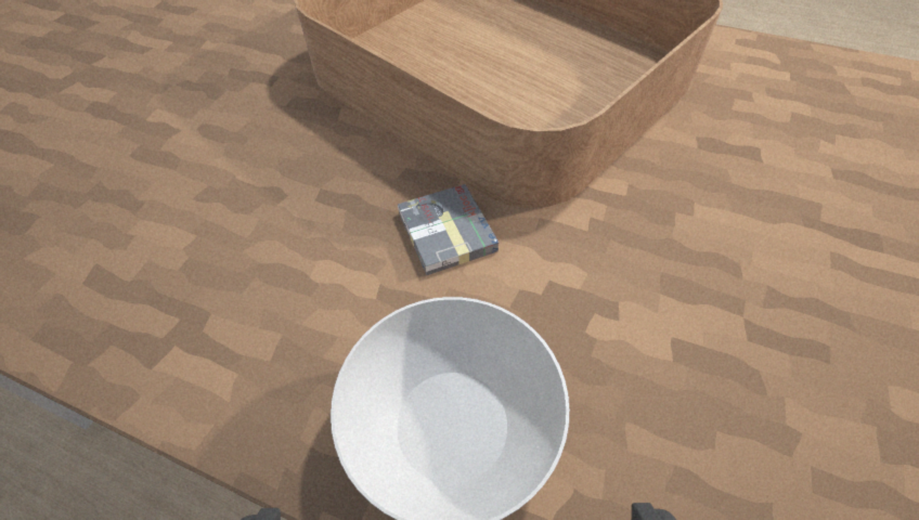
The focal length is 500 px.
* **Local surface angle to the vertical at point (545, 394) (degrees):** 29
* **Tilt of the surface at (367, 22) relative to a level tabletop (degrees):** 89
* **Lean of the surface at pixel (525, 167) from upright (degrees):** 0
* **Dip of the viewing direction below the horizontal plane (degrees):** 54
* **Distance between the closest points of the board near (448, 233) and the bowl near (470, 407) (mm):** 58
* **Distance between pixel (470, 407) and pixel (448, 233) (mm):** 131
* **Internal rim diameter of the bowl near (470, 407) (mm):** 120
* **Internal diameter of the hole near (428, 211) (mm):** 24
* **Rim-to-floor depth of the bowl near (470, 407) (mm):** 44
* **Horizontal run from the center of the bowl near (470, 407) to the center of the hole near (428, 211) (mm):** 164
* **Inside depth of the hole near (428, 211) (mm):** 3
